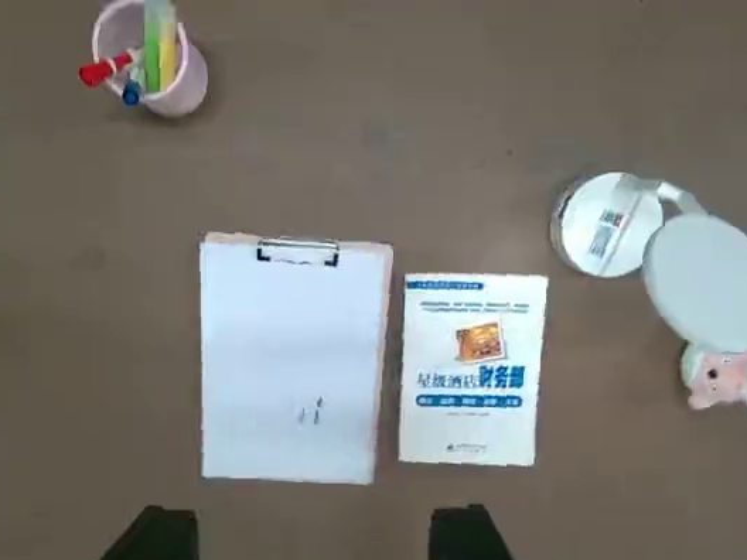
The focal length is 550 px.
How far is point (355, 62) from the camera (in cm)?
60.6
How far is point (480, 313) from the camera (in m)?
0.66
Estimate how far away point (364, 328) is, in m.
0.67
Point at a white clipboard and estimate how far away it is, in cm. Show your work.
Pixel: (293, 310)
Opposite edges: (286, 480), (296, 239)
Apparent span = sqrt((296 - 286)**2 + (480 - 239)**2) = 241 px
Actual span ~ 30.9 cm
Distance from the camera = focal length * actual span / apparent span = 550 * 30.9 / 241 = 70.5 cm
